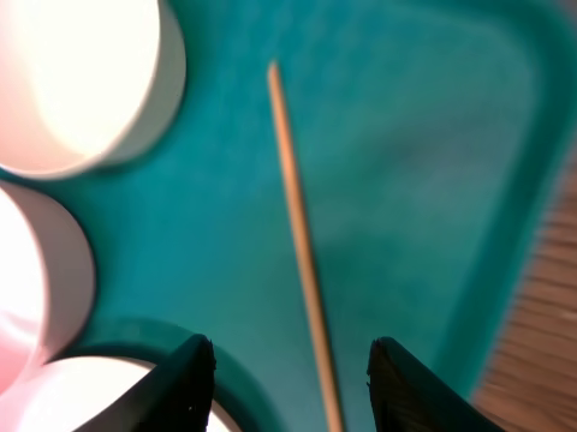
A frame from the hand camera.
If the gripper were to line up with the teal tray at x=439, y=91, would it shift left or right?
right
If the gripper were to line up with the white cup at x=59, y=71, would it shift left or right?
left
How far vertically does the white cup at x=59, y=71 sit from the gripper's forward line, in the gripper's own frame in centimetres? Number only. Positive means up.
5.4
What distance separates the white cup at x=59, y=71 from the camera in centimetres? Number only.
21.4
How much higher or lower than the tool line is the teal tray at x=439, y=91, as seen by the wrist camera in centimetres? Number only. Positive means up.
4.8
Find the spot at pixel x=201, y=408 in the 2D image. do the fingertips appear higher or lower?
higher
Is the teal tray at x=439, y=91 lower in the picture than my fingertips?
no
